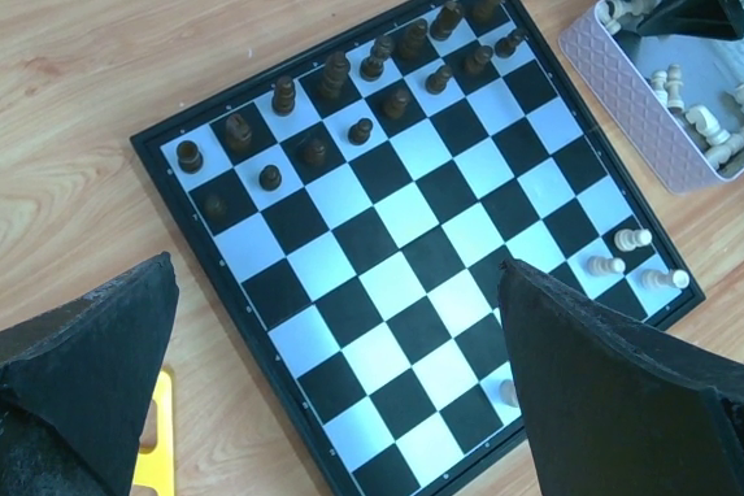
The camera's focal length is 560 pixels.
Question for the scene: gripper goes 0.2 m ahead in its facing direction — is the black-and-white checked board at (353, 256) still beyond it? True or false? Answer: false
